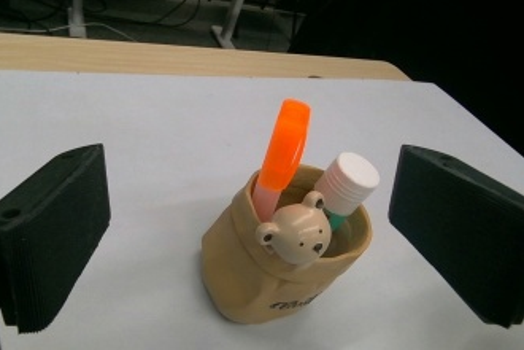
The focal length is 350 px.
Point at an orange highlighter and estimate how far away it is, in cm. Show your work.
Pixel: (283, 148)
Edge pixels: (265, 156), (297, 167)
Size in pixels = sqrt((297 - 265)^2 + (167 - 156)^2) = 34 px
True size: about 1.5 cm
Depth = focal length * true size / size in pixels = 350 * 1.5 / 34 = 15.4 cm
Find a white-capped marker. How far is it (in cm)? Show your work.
Pixel: (346, 178)
Edge pixels: (324, 172), (358, 203)
Size in pixels = sqrt((358 - 324)^2 + (203 - 172)^2) = 46 px
True size: about 2.4 cm
Depth = focal length * true size / size in pixels = 350 * 2.4 / 46 = 18.3 cm
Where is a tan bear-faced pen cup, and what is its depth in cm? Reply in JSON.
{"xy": [264, 285], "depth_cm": 18.2}
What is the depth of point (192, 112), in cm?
34.6
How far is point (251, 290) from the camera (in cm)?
18.8
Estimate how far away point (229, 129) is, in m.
0.346
